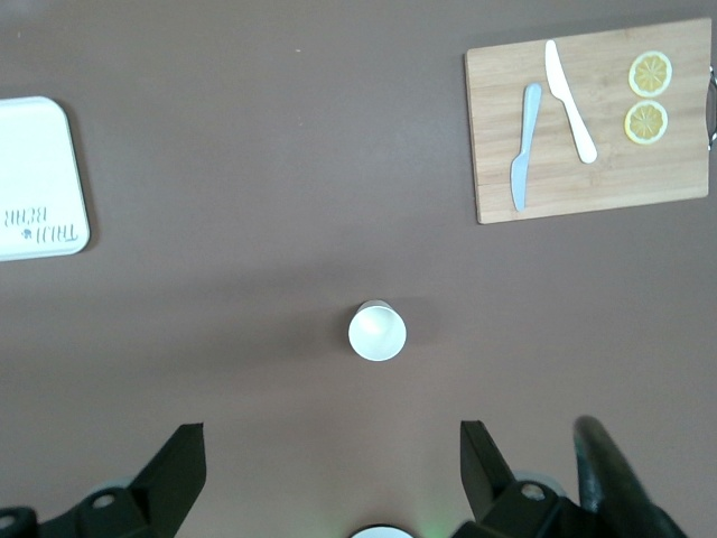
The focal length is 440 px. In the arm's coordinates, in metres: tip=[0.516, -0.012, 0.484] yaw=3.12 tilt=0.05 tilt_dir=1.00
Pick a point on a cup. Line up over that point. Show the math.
Cup: pixel (376, 330)
Going straight down, the gripper lands at: (358, 260)
Offset right in the image: about 0.025 m
Offset up in the image: about -0.082 m
Image right, in the arm's axes = (cos(yaw), sin(yaw)) = (cos(3.12), sin(3.12)) = (-1.000, 0.022)
Image up, in the arm's axes = (-sin(yaw), cos(yaw)) = (-0.022, -1.000)
Move = offset right * image right + offset up * image up = 0.025 * (-1.000, 0.022) + (-0.082) * (-0.022, -1.000) = (-0.023, 0.083) m
Target = tip + move = (0.516, -0.012) + (-0.023, 0.083) = (0.493, 0.071) m
Distance to move = sqrt((-0.023)^2 + 0.083^2) = 0.086 m
Lined up before the move (within 0.02 m)? 0.086 >= 0.02, so no
